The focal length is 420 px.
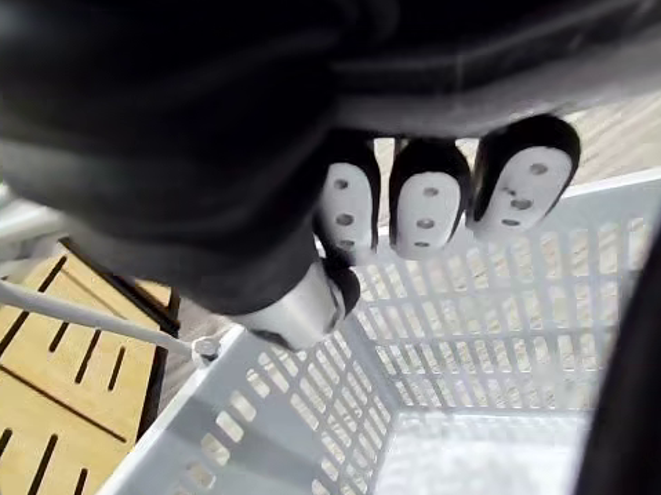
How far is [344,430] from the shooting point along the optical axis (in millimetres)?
303

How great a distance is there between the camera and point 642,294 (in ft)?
0.201

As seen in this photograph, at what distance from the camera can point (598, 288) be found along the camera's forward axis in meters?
0.237

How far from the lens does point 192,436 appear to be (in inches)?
8.12

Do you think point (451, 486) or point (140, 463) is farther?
point (451, 486)

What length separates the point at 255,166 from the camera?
0.058 meters

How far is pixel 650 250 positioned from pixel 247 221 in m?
0.063

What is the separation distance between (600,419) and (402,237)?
5.7 centimetres

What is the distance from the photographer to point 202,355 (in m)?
0.232

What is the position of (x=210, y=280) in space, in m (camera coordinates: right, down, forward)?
(-0.022, 0.006, 0.075)

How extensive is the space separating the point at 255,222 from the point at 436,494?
13.25 inches

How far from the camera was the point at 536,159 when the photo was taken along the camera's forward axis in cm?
8.1

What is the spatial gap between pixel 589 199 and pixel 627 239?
0.096 ft

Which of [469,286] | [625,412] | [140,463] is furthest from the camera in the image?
[469,286]

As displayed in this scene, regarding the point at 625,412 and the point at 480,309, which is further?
the point at 480,309

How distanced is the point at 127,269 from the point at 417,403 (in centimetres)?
33.2

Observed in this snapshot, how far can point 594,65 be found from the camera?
60 mm

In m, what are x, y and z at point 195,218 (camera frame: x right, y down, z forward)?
(-0.020, -0.004, 0.062)

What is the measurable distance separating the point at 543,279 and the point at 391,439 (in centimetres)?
19.5

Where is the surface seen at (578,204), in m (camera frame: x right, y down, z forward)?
(0.126, -0.022, 0.209)

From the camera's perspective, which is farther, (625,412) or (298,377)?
(298,377)

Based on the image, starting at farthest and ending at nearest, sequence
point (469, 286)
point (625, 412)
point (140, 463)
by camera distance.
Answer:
point (469, 286) > point (140, 463) > point (625, 412)

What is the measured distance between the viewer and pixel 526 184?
89 millimetres
